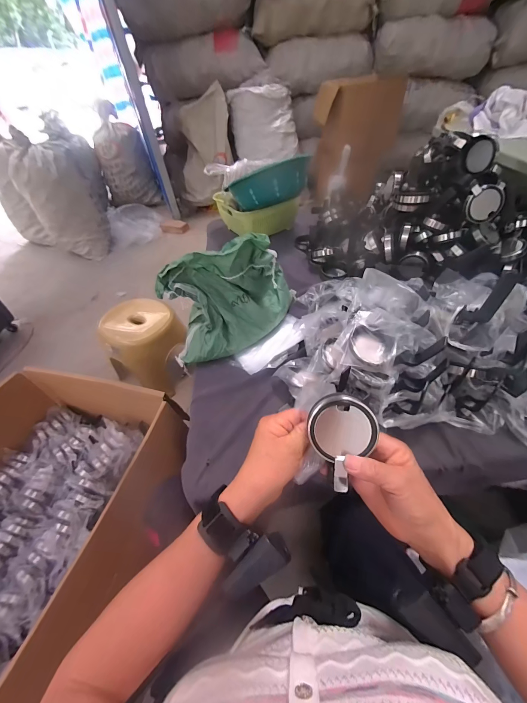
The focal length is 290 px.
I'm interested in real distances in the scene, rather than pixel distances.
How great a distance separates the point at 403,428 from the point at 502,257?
0.465 metres

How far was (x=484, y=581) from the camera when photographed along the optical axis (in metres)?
0.250

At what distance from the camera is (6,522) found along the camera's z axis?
0.668m

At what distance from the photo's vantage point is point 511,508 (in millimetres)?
725

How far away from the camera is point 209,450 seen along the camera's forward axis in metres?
0.454

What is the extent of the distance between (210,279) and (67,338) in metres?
1.368

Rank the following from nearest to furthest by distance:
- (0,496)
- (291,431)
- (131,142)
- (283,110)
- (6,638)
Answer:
(291,431) < (6,638) < (0,496) < (283,110) < (131,142)

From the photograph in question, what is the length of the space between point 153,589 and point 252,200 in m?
0.821

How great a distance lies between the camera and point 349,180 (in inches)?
75.55

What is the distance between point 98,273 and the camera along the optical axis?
5.654ft

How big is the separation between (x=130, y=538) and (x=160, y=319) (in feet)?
2.307

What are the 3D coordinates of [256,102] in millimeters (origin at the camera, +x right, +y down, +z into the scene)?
(-46, -1586, 1823)

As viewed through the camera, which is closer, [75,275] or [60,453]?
[60,453]

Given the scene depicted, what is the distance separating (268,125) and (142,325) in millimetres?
1683

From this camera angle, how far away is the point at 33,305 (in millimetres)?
1575

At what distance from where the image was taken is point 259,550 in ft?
0.934

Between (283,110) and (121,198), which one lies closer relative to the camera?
(283,110)

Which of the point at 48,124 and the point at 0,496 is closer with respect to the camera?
the point at 0,496

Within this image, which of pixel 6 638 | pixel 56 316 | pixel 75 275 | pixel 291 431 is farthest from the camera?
pixel 75 275

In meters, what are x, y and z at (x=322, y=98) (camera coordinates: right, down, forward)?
(0.336, -1.454, 1.646)

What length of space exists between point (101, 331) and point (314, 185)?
186.6cm

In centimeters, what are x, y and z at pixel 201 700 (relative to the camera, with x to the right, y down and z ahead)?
(-4.7, 26.7, 22.0)

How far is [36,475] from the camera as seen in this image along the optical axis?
0.729 metres
